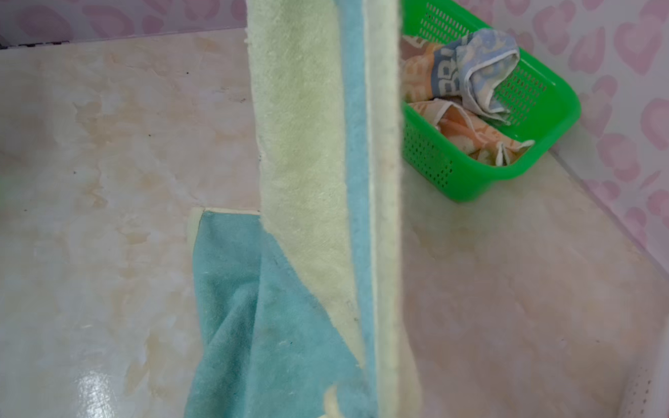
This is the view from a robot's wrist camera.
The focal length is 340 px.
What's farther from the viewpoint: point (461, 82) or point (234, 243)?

point (461, 82)

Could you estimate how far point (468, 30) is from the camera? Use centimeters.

54.6

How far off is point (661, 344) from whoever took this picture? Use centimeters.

24.3

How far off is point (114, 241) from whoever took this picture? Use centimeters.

38.8

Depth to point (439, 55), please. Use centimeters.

52.6

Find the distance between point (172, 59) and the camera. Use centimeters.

56.1

